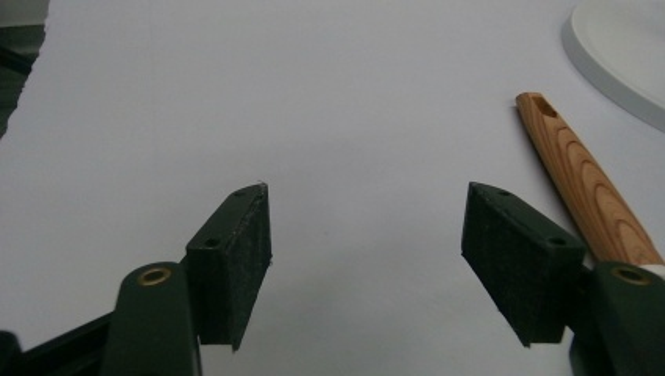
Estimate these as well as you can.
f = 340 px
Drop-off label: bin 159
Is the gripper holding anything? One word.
No
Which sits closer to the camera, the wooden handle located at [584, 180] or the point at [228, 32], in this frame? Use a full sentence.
Between the wooden handle located at [584, 180] and the point at [228, 32], the one closer to the camera is the wooden handle located at [584, 180].
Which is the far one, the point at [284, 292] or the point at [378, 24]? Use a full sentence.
Between the point at [284, 292] and the point at [378, 24], the greater distance from the camera belongs to the point at [378, 24].
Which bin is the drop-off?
The drop-off is bin 159.
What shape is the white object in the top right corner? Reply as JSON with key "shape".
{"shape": "round"}
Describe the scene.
Two dark gripper fingers reach over a plain white surface, with nothing between them. On the right lies an object with a wooden handle, and part of a white rounded object shows in the top right corner.
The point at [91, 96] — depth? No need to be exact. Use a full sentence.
The distance from the camera to the point at [91, 96] comes out to 20 centimeters.
